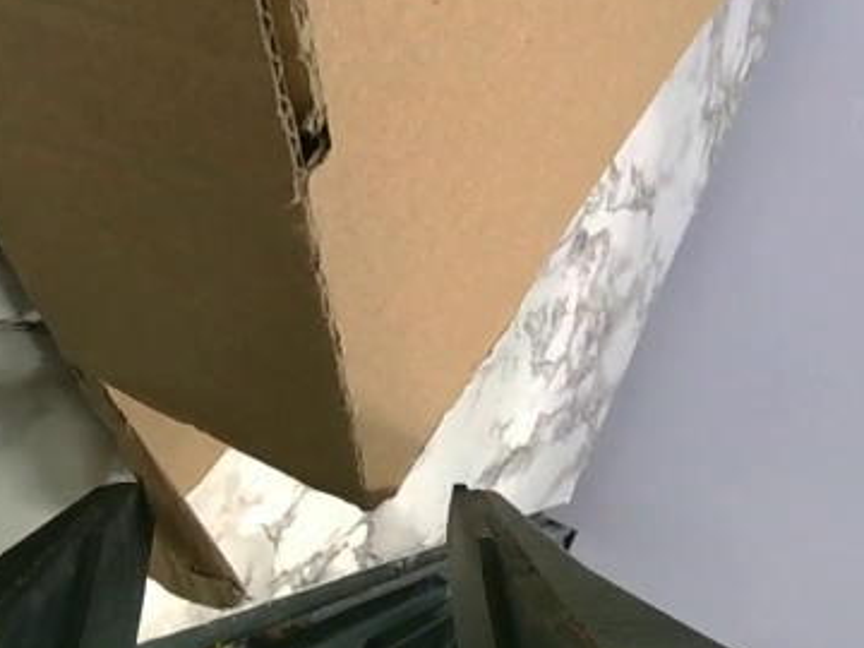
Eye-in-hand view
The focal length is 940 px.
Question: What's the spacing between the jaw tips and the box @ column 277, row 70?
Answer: about 85mm

